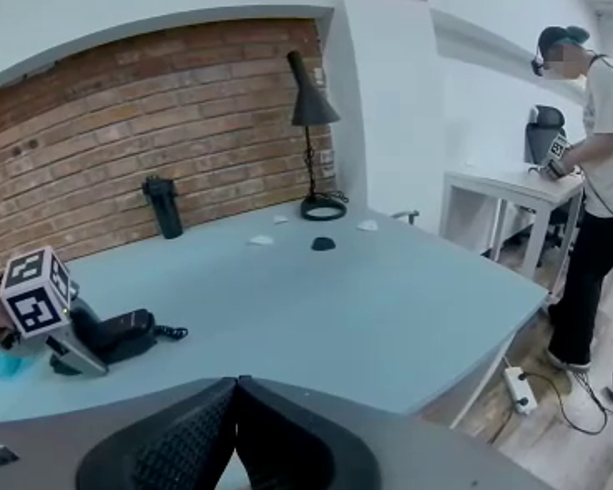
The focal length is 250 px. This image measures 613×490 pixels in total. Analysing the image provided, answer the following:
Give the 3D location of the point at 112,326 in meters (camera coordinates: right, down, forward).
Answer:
(-0.276, 0.121, 0.283)

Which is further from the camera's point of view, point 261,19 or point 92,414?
point 261,19

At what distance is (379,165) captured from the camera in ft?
2.791

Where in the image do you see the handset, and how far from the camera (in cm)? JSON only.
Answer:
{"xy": [120, 329], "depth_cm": 28.1}

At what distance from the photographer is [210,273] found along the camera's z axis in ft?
1.697

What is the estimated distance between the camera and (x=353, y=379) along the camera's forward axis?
28.0 centimetres

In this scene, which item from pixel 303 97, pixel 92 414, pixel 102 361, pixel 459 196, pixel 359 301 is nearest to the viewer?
pixel 92 414

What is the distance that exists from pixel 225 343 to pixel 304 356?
0.118 m

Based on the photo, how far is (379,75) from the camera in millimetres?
744

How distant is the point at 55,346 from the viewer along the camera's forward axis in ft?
0.663

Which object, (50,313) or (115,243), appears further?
(115,243)

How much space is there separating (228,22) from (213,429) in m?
0.988

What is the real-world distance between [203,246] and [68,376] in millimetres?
456

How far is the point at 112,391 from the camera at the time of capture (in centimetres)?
24.1

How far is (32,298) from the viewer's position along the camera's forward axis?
6.42 inches

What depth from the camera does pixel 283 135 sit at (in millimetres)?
854

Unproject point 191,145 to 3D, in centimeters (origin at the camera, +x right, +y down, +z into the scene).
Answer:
(-35.7, -33.0, 72.5)

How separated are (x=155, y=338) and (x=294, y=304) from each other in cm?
23.0
